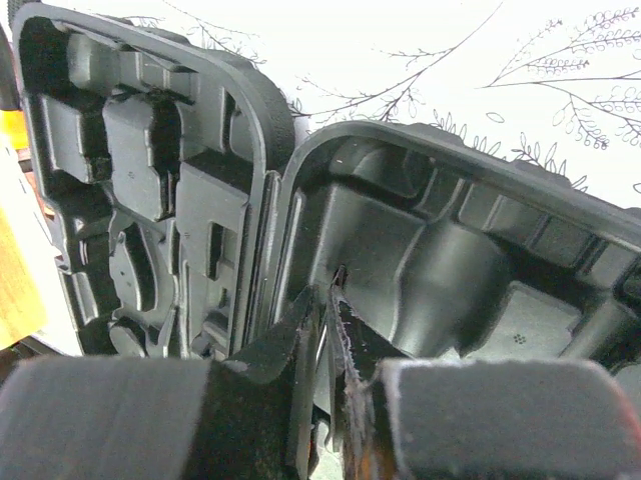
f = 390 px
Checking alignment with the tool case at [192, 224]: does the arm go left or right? left
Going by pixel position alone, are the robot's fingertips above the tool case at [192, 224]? no
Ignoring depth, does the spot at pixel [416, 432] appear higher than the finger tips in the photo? no
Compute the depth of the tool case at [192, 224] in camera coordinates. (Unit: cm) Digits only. 16.9
